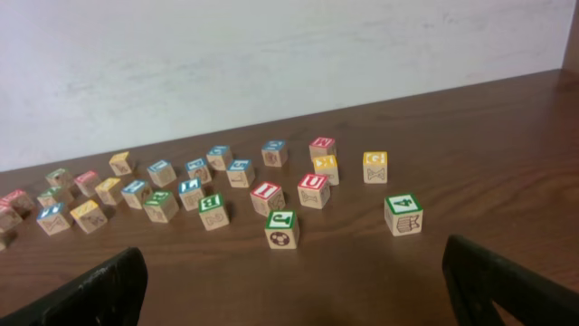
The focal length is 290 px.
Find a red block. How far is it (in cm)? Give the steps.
Position in the image: (268, 194)
Endpoints: (252, 203), (283, 193)
Size in the image = √((283 - 252)² + (203 - 193)²) = 33 px
Physical size ≈ 4.2 cm
Distance = focal length · physical size / size in the image = 290 · 4.2 / 33 = 36.9 cm
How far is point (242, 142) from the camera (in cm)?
56.2
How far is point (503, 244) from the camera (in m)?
0.275
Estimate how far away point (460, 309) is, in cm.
8.6
